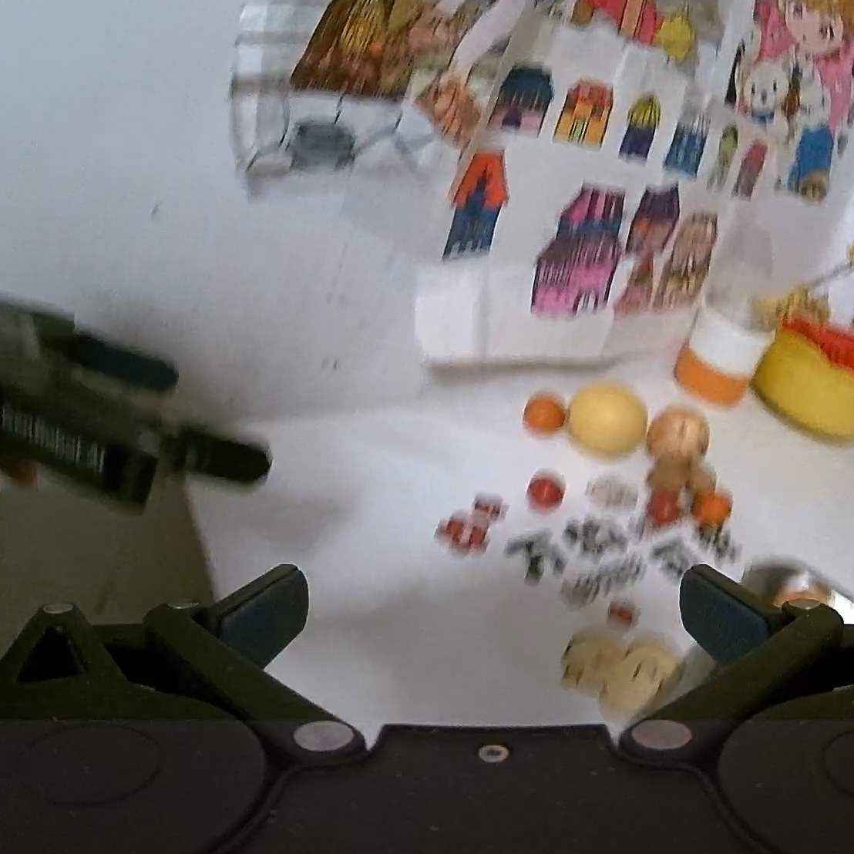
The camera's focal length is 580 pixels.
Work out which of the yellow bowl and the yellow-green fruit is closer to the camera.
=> the yellow-green fruit
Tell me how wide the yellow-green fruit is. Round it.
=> about 6 centimetres
